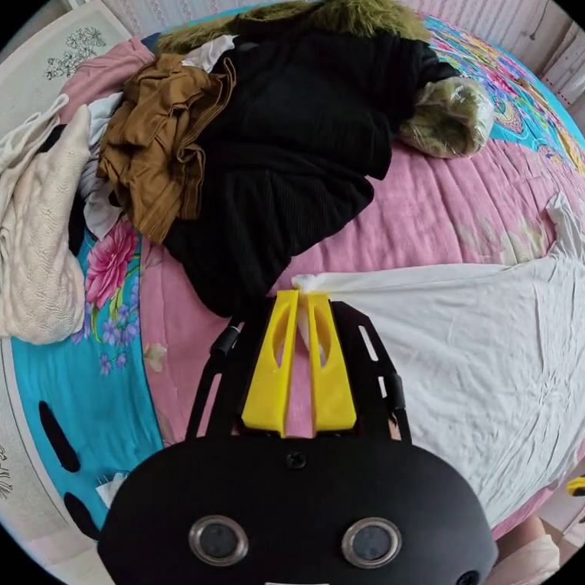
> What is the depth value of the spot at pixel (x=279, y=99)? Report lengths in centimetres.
12.8 cm
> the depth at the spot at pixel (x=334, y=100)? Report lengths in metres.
0.135 m
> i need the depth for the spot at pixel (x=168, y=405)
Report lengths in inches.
6.4 in
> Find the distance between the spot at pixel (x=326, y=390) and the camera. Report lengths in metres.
0.069 m
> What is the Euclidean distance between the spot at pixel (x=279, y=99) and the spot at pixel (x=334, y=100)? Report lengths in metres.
0.047 m
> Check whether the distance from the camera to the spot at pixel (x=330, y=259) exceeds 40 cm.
No
